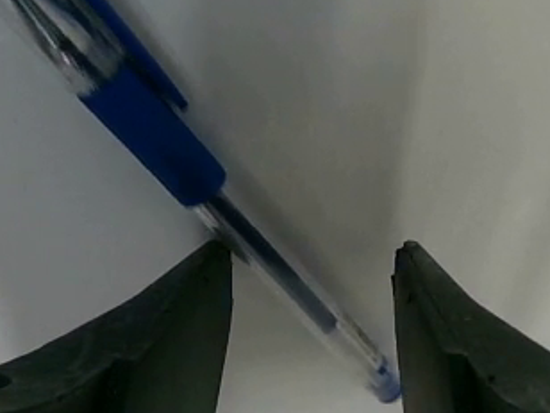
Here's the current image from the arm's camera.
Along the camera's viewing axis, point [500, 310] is 17.0 centimetres out.
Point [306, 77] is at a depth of 12.3 centimetres.
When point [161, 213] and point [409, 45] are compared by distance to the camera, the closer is point [409, 45].
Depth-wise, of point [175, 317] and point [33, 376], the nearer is point [33, 376].
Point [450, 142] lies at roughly 13.5 centimetres from the camera.
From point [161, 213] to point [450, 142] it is 5.9 centimetres.
